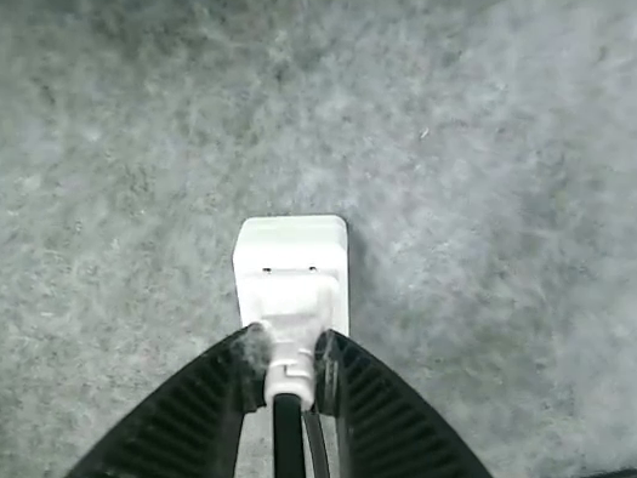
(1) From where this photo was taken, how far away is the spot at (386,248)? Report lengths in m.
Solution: 0.163 m
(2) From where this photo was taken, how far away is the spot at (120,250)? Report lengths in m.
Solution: 0.165 m
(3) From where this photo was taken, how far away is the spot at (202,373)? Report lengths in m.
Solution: 0.108 m
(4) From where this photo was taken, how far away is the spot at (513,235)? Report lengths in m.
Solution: 0.161 m
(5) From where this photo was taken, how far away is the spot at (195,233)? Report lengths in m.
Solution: 0.162 m
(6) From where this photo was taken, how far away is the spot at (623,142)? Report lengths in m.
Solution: 0.149 m
